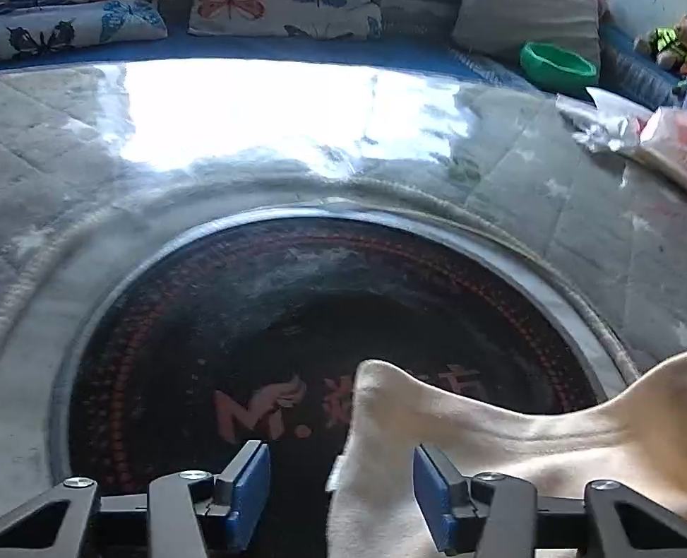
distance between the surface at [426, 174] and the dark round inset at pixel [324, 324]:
15.0 centimeters.
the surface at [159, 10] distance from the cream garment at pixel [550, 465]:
160.2 centimeters.
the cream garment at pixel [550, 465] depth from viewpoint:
17.0 centimeters.
